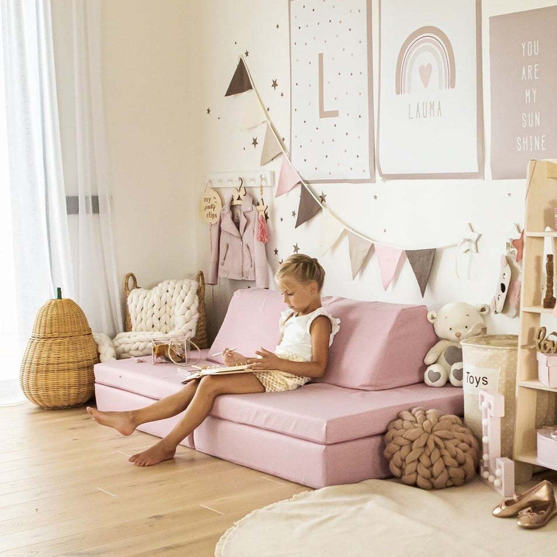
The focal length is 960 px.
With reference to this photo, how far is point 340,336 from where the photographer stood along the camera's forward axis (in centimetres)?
391

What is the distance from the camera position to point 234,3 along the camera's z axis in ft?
16.3

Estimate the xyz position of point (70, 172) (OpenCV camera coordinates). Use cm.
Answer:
(-105, -54, 491)

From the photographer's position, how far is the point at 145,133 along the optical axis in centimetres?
517

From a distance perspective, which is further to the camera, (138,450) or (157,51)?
(157,51)

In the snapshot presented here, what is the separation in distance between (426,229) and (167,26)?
208cm

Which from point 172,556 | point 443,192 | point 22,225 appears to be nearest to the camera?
point 172,556

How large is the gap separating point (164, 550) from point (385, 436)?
38.0 inches

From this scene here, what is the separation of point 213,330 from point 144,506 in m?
2.17

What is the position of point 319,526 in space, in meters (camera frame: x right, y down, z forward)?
(0.12, 0.74, 2.87)

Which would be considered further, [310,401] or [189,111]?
[189,111]

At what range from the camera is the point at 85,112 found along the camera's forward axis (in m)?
4.91

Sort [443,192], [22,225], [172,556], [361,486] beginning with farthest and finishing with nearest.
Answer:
[22,225] > [443,192] > [361,486] > [172,556]

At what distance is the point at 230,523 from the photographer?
295 centimetres

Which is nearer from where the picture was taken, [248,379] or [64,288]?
[248,379]

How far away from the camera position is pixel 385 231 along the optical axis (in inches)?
164

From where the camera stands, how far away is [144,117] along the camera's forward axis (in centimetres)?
516

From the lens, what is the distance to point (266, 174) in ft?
15.7

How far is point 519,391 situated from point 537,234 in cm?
53

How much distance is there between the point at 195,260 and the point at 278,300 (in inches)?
44.2

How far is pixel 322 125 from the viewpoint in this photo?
14.5ft

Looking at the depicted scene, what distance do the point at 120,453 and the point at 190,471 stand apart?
0.43 m

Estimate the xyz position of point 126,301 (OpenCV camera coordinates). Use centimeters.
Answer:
(-81, 12, 513)
